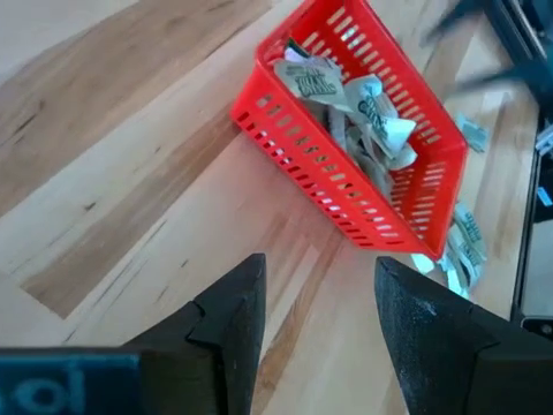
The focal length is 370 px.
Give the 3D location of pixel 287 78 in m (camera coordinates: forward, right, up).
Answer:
(0.196, 0.006, 0.067)

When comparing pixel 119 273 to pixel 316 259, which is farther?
pixel 316 259

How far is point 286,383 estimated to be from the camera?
200 millimetres

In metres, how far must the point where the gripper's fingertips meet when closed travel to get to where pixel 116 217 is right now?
0.108

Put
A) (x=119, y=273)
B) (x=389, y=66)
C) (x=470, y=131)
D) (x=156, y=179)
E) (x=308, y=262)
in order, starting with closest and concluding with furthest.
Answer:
(x=119, y=273) < (x=156, y=179) < (x=308, y=262) < (x=389, y=66) < (x=470, y=131)

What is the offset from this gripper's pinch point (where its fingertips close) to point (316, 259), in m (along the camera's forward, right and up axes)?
(0.125, 0.010, -0.013)

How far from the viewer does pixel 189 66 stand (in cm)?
21.5

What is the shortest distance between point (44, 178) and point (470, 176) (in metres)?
0.376

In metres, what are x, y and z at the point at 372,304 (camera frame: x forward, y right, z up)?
(0.252, 0.066, -0.067)

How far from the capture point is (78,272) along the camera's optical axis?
0.158 metres

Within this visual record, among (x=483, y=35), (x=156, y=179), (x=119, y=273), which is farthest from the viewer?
(x=483, y=35)

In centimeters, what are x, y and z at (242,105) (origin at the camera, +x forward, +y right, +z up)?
(20.3, -1.8, 5.5)

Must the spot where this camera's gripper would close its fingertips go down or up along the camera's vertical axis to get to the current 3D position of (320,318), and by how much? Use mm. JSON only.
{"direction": "down", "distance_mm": 47}

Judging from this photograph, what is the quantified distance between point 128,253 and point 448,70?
39.8cm

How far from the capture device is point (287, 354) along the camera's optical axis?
0.671 feet

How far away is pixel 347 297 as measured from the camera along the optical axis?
0.240 meters

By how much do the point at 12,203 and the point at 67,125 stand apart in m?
0.041

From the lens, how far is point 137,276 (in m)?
0.171

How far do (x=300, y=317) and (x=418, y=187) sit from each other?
5.08 inches

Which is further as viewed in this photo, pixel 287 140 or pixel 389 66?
pixel 389 66

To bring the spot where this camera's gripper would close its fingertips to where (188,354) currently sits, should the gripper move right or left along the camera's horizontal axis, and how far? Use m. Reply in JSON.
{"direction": "left", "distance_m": 0.028}

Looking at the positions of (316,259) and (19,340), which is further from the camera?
(316,259)

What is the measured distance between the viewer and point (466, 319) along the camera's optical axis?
66mm

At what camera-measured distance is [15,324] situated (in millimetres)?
142

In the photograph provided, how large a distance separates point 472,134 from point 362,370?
295 millimetres

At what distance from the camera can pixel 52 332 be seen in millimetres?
147

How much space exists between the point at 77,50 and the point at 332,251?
17.8cm
